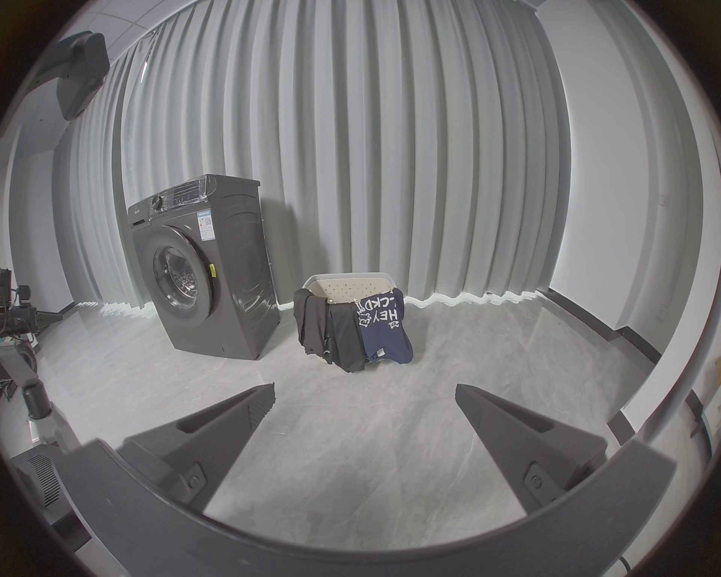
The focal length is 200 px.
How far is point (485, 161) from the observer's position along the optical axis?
0.987 m

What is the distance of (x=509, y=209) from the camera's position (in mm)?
1096

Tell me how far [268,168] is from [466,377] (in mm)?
1511

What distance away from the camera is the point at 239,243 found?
755 mm

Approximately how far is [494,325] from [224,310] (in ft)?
4.761

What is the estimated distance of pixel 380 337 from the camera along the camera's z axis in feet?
2.381

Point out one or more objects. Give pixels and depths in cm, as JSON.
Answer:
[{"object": "basket", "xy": [349, 284], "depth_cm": 95.0}]

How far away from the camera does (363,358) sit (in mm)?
734

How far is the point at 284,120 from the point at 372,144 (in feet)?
1.793

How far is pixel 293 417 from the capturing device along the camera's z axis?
1.983 ft

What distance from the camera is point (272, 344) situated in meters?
0.982

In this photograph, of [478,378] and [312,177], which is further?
[312,177]

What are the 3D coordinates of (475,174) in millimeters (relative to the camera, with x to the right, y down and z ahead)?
(720, -708, 1007)

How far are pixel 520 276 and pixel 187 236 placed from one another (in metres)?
2.075

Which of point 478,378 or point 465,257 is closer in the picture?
point 478,378

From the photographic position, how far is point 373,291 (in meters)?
0.960

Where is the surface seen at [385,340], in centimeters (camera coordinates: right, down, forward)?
(9.4, 20.4, 73.3)

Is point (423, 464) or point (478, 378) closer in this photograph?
point (423, 464)
